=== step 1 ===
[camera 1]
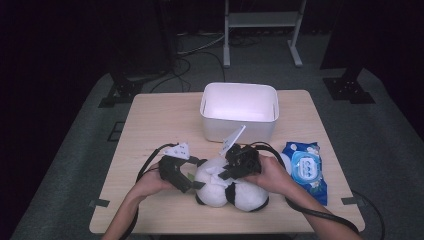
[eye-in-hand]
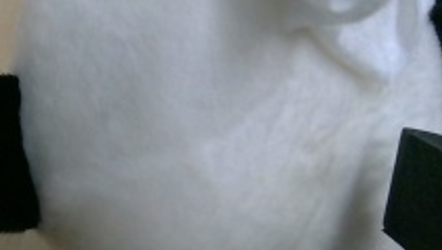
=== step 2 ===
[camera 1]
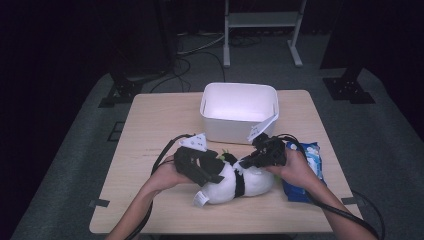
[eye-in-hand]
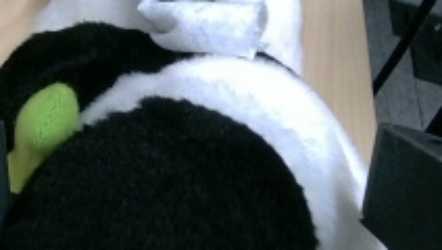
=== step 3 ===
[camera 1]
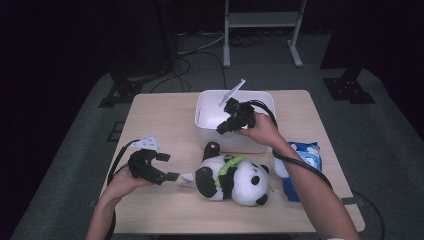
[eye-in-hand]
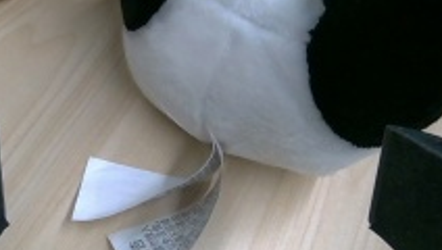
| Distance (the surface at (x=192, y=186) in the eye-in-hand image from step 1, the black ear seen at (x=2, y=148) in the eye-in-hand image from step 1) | 4 centimetres. |
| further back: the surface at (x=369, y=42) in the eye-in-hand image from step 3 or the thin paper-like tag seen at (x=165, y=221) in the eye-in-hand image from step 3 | The thin paper-like tag seen at (x=165, y=221) in the eye-in-hand image from step 3. |
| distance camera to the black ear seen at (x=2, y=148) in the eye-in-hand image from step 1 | 9 centimetres. |
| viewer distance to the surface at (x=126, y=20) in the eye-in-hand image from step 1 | 10 centimetres. |
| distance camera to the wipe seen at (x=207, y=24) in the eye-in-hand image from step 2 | 12 centimetres. |
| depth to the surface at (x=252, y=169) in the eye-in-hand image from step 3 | 23 centimetres. |
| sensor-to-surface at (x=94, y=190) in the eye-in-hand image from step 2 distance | 10 centimetres. |
